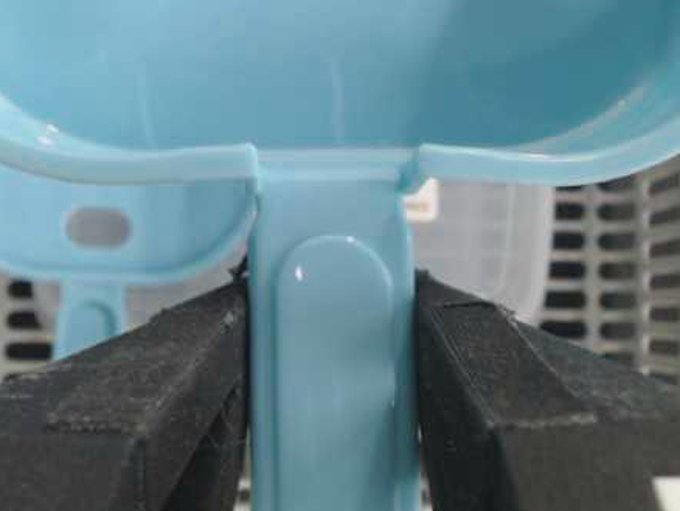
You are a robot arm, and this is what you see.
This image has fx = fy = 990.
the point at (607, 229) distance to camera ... 47.4 cm
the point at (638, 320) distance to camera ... 45.2 cm
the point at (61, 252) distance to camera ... 38.2 cm
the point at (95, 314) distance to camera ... 36.8 cm
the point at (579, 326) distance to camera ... 47.3 cm
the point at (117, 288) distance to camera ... 37.4 cm
